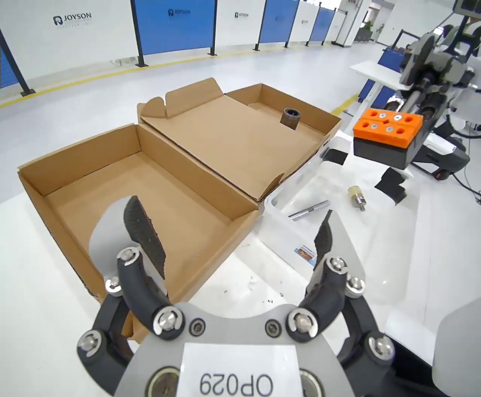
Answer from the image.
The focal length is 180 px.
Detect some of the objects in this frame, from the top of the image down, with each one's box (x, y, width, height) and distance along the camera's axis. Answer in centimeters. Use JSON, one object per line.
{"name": "blue partition panel", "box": [136, 0, 79, 55], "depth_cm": 229.9}
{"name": "blue partition panel", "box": [260, 0, 39, 43], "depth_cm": 345.0}
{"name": "white partition panel", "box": [215, 0, 50, 46], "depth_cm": 300.2}
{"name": "white partition panel", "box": [289, 1, 30, 41], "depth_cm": 386.7}
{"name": "blue partition panel", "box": [310, 8, 25, 33], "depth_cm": 430.3}
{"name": "white partition panel", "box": [325, 10, 21, 32], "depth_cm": 454.5}
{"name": "white side table", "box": [345, 60, 64, 75], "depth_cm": 158.6}
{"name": "open brown cardboard box", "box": [18, 79, 322, 223], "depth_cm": 31.8}
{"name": "dark metal cylinder", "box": [280, 108, 21, 22], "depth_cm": 49.3}
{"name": "clear plastic bin", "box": [255, 132, 164, 172], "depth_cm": 36.1}
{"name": "silver metal rod", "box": [288, 200, 42, 21], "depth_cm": 34.6}

